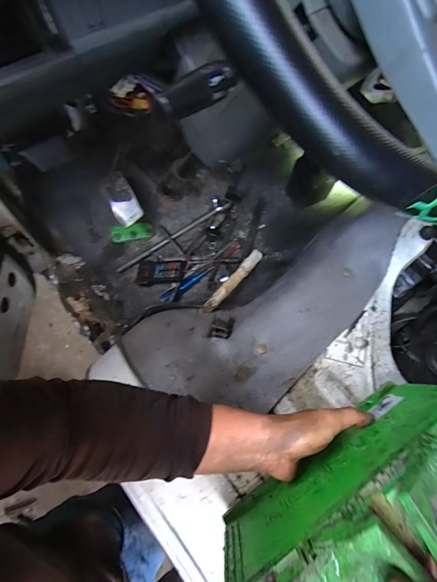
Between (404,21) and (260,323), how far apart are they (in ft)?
1.492

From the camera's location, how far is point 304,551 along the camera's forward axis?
26.5cm

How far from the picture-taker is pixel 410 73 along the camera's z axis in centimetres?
21.6

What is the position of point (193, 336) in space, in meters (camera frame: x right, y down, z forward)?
(-0.044, 0.081, 0.579)

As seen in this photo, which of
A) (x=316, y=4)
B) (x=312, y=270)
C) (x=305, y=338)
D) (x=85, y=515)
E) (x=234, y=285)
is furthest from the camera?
(x=234, y=285)

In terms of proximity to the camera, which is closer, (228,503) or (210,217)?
(228,503)

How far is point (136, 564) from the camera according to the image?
480mm

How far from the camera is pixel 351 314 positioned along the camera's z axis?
22.79 inches

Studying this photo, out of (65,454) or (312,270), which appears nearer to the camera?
(65,454)

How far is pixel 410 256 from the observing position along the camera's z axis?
0.578m

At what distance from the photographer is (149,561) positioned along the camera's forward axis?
0.515 m

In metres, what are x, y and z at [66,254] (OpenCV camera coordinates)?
(-0.369, -0.092, 0.804)

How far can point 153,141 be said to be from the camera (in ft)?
2.566

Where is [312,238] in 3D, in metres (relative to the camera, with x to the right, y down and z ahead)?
(0.228, -0.127, 0.761)

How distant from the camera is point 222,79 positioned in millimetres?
212

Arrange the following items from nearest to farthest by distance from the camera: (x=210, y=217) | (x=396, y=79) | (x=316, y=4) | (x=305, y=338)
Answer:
1. (x=396, y=79)
2. (x=316, y=4)
3. (x=305, y=338)
4. (x=210, y=217)

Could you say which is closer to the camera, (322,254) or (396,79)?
(396,79)

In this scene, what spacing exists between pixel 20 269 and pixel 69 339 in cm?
61.2

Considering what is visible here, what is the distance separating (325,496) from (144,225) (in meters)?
0.697

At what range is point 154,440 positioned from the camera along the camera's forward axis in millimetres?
332

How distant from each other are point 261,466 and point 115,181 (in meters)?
0.622

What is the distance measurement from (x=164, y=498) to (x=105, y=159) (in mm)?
722

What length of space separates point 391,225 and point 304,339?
10.95 inches
